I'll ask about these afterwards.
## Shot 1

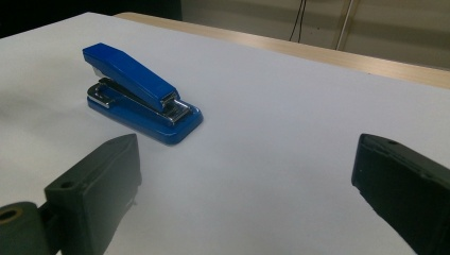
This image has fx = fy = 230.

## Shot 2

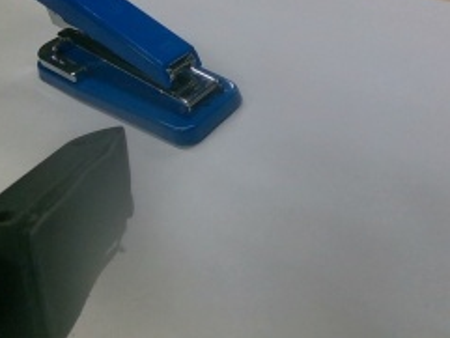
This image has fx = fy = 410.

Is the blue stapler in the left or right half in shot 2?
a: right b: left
b: left
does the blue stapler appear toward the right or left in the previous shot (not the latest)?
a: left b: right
a: left
